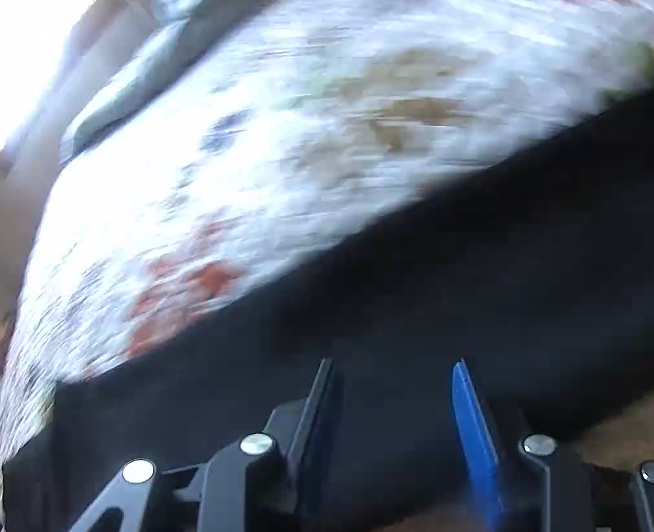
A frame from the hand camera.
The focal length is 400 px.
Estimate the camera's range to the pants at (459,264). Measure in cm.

It's roughly 16.3cm from the lens.

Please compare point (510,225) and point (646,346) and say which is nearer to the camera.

Point (646,346) is in front.

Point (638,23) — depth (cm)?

It's 14.5cm away.

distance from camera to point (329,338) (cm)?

The camera is 18.6cm from point (329,338).

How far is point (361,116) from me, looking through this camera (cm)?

25.3cm or so.

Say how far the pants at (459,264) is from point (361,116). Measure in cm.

About 13.8cm apart.

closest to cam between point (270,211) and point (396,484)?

Looks like point (396,484).

